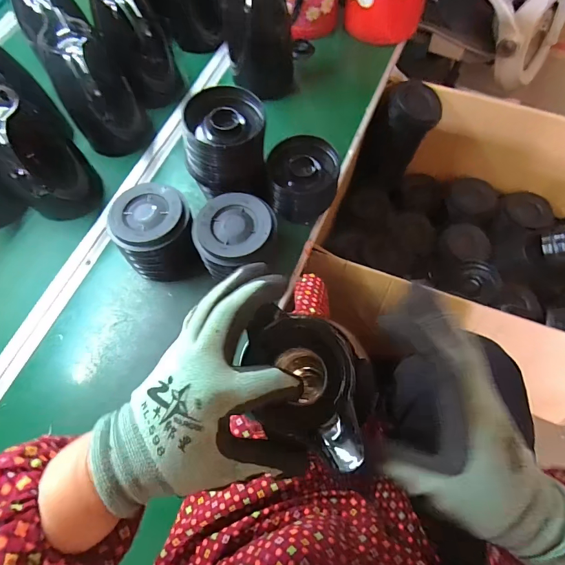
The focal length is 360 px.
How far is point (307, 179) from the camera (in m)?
0.583
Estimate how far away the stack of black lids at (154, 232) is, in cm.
57.7
